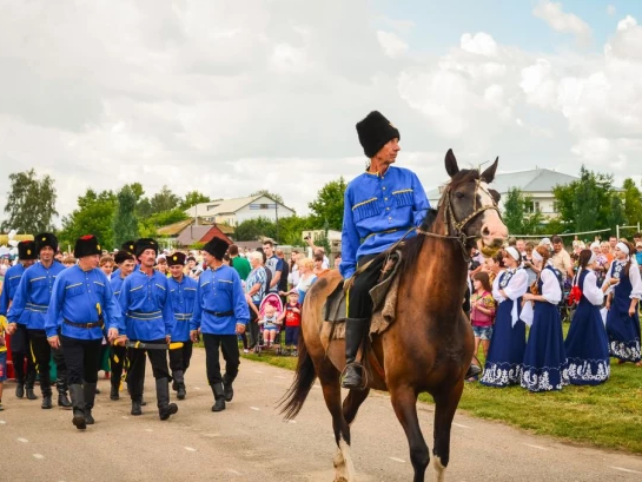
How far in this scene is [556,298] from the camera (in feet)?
40.2

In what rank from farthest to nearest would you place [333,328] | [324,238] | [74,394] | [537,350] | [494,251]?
[324,238]
[537,350]
[74,394]
[333,328]
[494,251]

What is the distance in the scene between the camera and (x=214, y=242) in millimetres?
12262

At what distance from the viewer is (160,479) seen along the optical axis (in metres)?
7.59

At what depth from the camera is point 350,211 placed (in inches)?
295

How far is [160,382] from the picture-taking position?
11.0 meters

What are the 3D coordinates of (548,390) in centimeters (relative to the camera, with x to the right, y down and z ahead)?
(326, 215, 1231)

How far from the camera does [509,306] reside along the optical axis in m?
12.9

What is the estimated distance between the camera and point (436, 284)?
637cm

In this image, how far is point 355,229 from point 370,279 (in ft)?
2.58

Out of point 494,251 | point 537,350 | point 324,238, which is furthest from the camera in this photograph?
point 324,238

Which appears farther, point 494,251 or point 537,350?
point 537,350

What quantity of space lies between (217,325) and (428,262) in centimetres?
594

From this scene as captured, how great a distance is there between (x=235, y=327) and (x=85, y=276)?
87.7 inches

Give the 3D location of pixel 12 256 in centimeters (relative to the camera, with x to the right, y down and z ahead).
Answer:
(-1005, 50, 2768)

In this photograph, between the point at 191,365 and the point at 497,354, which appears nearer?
the point at 497,354

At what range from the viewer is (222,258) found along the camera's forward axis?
40.4 ft

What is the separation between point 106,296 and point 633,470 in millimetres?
6575

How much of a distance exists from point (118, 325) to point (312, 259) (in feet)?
23.3

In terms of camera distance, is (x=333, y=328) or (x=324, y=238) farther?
(x=324, y=238)

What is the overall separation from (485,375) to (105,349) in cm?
628

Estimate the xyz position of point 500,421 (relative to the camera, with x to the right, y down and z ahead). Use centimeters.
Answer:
(213, 215, 1020)

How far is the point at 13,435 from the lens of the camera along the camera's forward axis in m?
9.83
